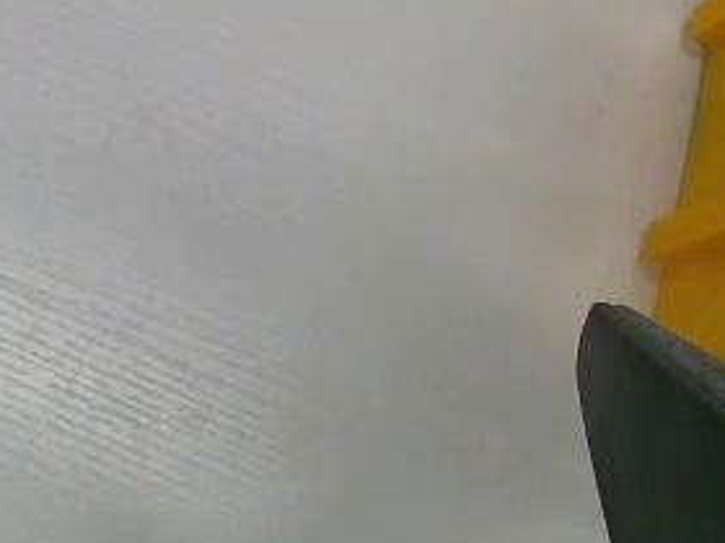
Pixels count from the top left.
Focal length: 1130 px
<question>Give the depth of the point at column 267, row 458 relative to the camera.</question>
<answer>The distance from the camera to the point at column 267, row 458 is 338 millimeters.</answer>
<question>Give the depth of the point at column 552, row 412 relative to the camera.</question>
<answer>The distance from the camera to the point at column 552, row 412 is 371 millimeters.</answer>
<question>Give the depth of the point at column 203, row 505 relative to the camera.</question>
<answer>The distance from the camera to the point at column 203, row 505 is 329 millimeters.</answer>
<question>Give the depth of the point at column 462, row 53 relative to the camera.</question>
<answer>The distance from the camera to the point at column 462, row 53 is 390 millimeters.</answer>
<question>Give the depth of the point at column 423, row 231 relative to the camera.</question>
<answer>The distance from the camera to the point at column 423, row 231 is 371 millimeters.</answer>
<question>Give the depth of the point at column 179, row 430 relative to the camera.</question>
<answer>The distance from the camera to the point at column 179, row 430 is 331 millimeters.</answer>
